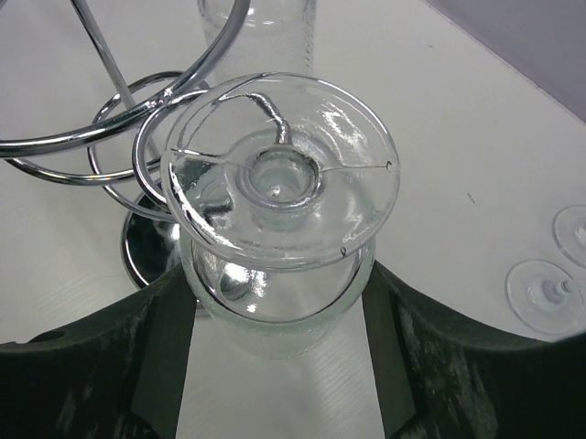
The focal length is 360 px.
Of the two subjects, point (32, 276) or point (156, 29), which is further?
point (156, 29)

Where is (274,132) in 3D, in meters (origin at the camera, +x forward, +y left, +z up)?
(0.112, 0.007, 0.028)

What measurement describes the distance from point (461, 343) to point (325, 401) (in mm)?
254

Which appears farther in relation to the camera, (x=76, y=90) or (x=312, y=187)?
(x=76, y=90)

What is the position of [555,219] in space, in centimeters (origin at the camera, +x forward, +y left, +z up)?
(36.0, -26.3, 0.2)

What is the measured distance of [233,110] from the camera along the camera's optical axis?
11.2cm

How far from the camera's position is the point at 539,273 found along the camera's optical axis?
13.32 inches

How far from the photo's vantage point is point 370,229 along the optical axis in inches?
4.09

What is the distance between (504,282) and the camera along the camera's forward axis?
0.334 metres

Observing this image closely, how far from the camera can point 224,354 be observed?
0.300 meters

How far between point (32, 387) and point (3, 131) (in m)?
0.448

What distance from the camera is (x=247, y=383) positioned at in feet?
0.957

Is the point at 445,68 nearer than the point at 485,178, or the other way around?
the point at 485,178

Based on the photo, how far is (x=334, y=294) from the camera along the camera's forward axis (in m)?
0.120

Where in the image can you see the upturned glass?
[279, 174]

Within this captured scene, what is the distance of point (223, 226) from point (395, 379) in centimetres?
6.6

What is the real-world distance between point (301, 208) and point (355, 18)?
1.525 feet

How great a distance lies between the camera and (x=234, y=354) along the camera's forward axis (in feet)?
0.985
